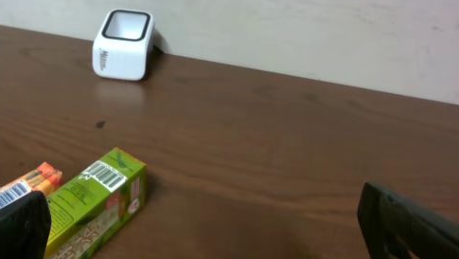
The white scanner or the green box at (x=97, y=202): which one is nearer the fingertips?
The green box
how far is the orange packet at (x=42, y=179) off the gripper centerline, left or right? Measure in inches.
Left 4.9 inches
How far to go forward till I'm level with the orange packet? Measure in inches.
4.8 inches
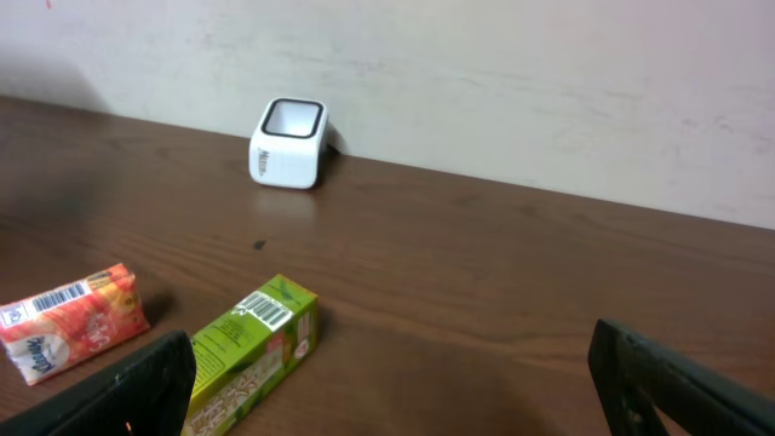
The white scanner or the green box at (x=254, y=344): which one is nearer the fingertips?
The green box
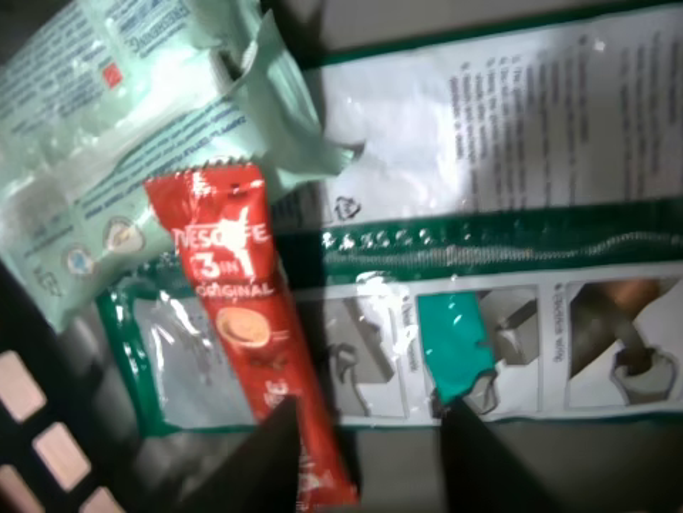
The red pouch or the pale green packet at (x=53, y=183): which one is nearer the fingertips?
The red pouch
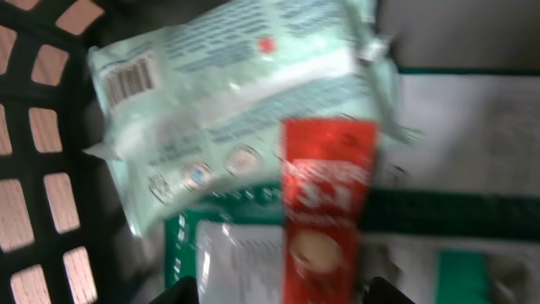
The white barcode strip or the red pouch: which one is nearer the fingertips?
The red pouch
